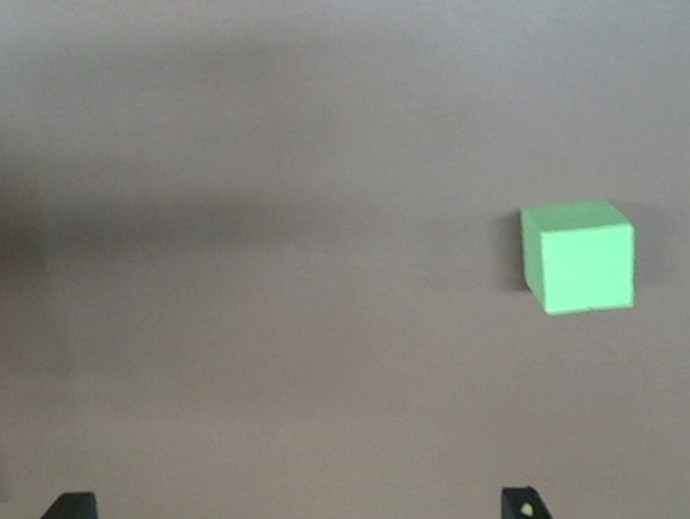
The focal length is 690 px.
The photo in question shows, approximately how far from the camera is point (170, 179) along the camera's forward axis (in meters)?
0.510

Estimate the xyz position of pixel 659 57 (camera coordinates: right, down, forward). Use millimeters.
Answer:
(214, -137, 460)

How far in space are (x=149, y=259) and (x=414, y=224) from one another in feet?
0.681

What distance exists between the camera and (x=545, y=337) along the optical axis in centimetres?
54.3

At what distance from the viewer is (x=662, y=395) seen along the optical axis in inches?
21.95

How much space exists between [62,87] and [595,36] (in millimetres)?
374

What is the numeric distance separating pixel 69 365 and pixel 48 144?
0.188m

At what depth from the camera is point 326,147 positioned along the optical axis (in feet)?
1.624

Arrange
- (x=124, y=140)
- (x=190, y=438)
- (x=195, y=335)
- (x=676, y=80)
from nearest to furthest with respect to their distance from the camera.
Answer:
1. (x=676, y=80)
2. (x=124, y=140)
3. (x=195, y=335)
4. (x=190, y=438)

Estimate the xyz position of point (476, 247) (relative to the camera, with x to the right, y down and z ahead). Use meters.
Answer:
(0.100, -0.009, 0.518)

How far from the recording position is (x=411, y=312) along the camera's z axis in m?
0.541

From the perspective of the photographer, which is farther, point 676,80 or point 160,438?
point 160,438

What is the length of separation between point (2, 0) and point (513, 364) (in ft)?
1.522

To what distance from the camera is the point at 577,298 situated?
0.465 m

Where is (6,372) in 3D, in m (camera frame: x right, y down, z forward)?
(-0.288, 0.096, 0.581)

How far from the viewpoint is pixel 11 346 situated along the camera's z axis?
0.570m

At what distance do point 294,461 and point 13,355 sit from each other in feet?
0.835

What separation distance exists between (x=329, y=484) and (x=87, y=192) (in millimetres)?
321

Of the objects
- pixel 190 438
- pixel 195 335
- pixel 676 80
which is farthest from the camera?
pixel 190 438

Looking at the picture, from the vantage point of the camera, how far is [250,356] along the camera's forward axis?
563 mm

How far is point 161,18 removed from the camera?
18.37 inches

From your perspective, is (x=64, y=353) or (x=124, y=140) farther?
(x=64, y=353)

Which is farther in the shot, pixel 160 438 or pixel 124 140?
pixel 160 438
